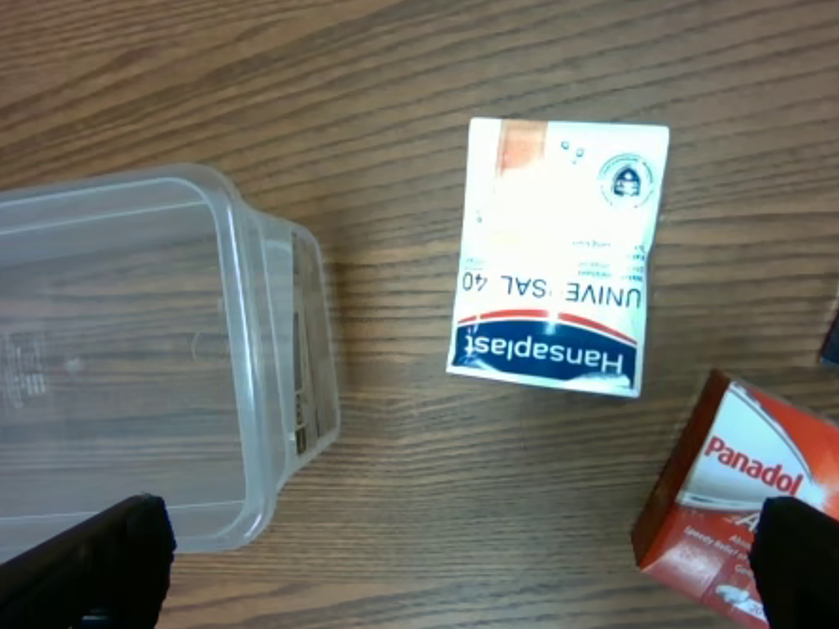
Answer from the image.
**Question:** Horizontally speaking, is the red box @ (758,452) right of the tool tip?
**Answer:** yes

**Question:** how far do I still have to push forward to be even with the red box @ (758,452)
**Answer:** around 123 millimeters

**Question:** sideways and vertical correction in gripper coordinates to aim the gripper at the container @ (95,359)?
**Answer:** left 195 millimeters / down 91 millimeters

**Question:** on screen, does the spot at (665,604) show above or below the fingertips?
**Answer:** below

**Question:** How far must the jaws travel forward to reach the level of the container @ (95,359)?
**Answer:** around 214 millimeters

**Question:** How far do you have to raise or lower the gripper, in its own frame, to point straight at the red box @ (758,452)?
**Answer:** down 80 millimeters

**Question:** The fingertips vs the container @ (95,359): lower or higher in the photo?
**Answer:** lower

